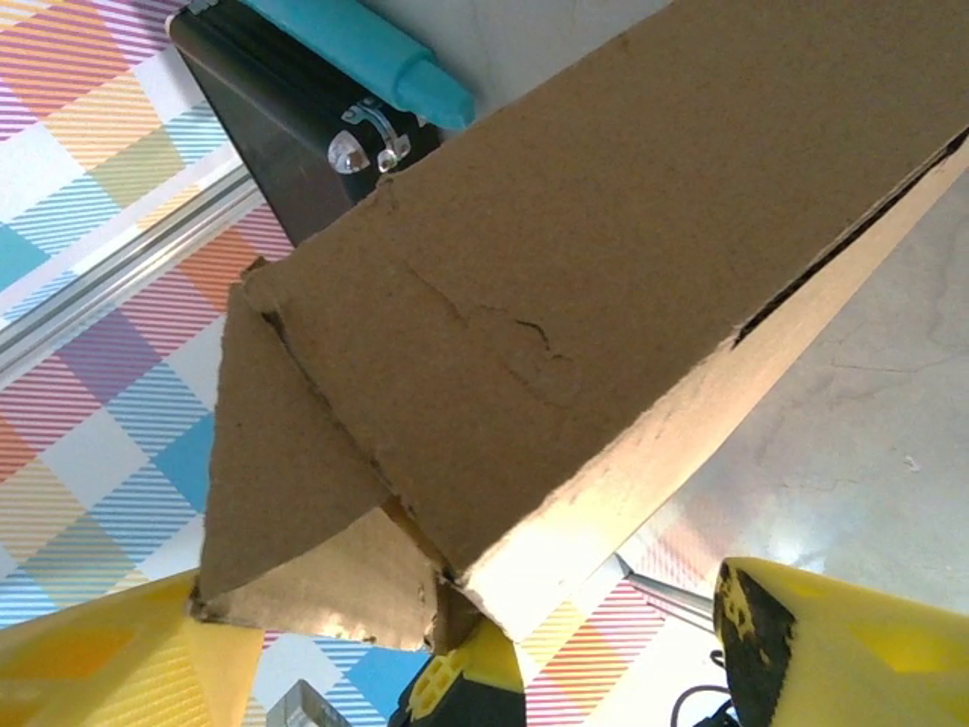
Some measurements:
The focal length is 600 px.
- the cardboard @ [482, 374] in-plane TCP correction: Left: 0.1 centimetres, then up: 3.7 centimetres
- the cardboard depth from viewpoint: 7.9 centimetres
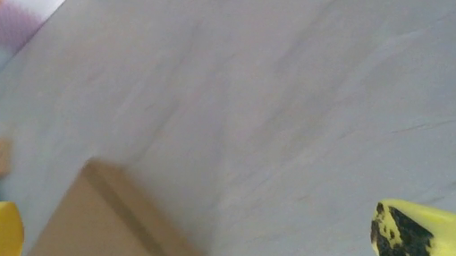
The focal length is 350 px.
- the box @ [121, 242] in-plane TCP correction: Left: 6.3 centimetres, then down: 18.7 centimetres
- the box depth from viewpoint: 30.9 centimetres
